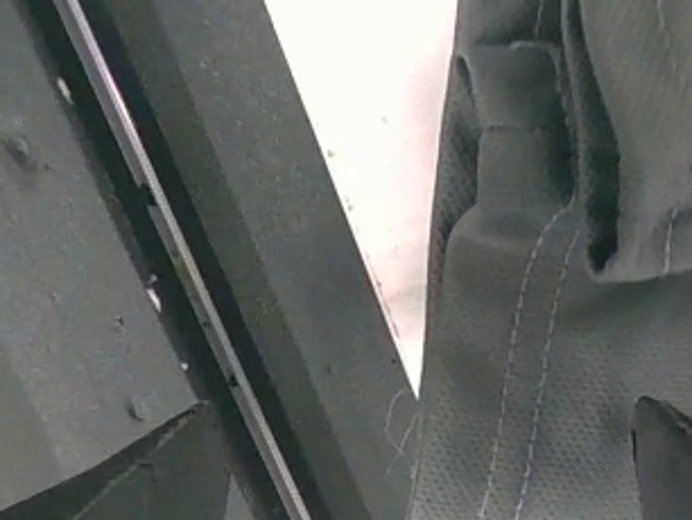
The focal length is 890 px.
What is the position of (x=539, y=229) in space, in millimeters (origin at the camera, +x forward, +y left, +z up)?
(155, -34, 6)

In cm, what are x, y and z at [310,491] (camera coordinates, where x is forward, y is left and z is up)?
(18.3, 0.7, -4.8)

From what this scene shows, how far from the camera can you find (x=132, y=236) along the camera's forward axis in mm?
170

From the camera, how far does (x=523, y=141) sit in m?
0.15

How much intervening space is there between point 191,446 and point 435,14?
0.260ft

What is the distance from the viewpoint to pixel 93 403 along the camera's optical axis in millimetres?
179

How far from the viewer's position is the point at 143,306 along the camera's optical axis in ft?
0.57

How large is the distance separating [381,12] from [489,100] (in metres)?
0.02

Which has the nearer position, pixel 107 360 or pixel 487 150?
pixel 487 150

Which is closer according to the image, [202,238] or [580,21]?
[580,21]

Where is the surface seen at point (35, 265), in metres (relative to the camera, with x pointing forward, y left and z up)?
(0.172, 0.058, -0.001)

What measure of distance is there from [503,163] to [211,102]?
53mm

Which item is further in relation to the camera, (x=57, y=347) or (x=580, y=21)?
(x=57, y=347)

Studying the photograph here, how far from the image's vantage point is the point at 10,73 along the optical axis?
0.16 metres

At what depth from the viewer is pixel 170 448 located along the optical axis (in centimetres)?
12.2

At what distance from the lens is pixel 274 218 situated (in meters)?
0.17

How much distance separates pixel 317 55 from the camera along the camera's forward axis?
152mm

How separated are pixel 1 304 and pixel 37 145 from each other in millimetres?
32

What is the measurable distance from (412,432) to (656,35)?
0.287ft

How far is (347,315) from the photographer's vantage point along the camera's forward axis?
170 mm

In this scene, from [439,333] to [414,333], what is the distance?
0.01 metres
